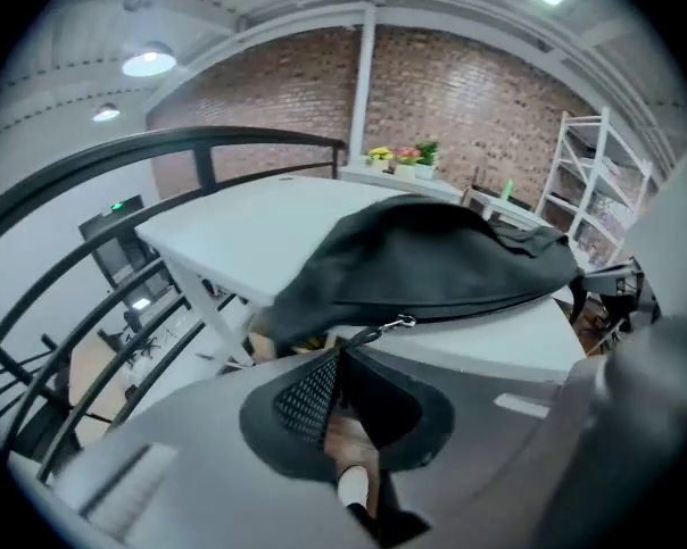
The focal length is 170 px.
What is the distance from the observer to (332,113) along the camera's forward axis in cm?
141.8

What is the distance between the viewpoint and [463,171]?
140.6 centimetres

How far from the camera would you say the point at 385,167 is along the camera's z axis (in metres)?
1.190

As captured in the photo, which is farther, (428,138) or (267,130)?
(428,138)

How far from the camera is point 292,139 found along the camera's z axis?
0.846m

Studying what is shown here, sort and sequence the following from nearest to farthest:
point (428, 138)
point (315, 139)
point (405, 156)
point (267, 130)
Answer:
point (267, 130), point (405, 156), point (315, 139), point (428, 138)

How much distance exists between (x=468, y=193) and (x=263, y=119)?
100.88 inches

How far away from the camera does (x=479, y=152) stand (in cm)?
123.9

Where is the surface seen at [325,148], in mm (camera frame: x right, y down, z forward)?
(-203, -1444, 1679)

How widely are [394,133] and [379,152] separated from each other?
25.14 inches

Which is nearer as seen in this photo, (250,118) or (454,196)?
(454,196)

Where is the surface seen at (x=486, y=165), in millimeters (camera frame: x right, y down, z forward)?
(1494, -1127, 1283)

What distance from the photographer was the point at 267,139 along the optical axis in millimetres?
676

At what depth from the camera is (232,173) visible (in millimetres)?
2108

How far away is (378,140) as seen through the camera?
1.490m

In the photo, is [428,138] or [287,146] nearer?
[428,138]

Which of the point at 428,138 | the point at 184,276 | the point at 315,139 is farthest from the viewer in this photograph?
the point at 428,138

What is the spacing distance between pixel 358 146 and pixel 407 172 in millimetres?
872

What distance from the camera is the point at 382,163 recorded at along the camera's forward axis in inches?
46.35

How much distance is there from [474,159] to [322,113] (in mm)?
1704

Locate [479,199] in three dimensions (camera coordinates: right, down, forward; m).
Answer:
(1.202, -0.654, 1.202)

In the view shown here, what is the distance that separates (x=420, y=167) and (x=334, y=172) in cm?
97.3

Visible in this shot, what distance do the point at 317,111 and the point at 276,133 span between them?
1.284 m
